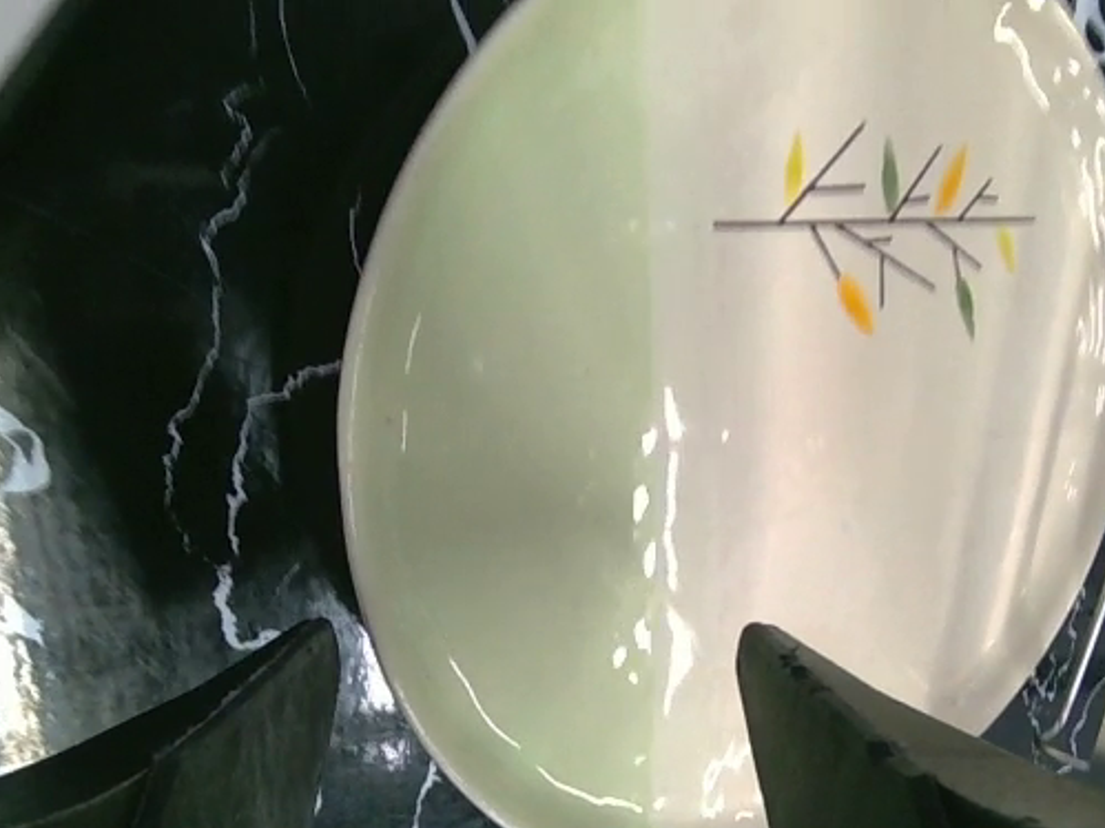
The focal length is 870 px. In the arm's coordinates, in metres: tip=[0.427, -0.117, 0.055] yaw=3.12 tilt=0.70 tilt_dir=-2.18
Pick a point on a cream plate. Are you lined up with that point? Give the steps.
Cream plate: pixel (747, 319)
Going straight down, the gripper lands at: (480, 584)
Error right in the picture ≈ 0.064 m
Error up in the picture ≈ 0.051 m
Picture right, in the arm's axes = (cos(yaw), sin(yaw)) = (cos(3.12), sin(3.12)) = (-1.000, 0.022)
Picture up, in the arm's axes = (-sin(yaw), cos(yaw)) = (-0.022, -1.000)
Move = error right × picture right + error up × picture up = 0.064 × (-1.000, 0.022) + 0.051 × (-0.022, -1.000) = (-0.065, -0.050) m
Target = tip + move = (0.427, -0.117) + (-0.065, -0.050) = (0.362, -0.167) m
Distance to move = √((-0.065)² + (-0.050)²) = 0.082 m
Lined up (within 0.02 m)? 0.082 ≥ 0.02, so no
